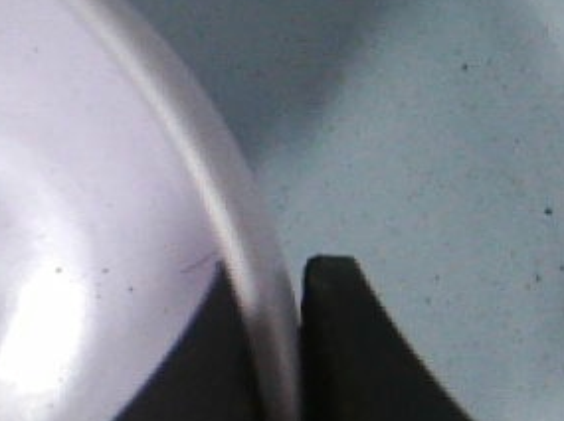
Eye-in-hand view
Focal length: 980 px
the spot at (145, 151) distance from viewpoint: 6in
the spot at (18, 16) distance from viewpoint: 6in
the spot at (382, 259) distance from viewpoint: 6in
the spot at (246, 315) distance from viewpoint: 4in
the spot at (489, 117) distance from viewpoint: 6in
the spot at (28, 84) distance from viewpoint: 6in
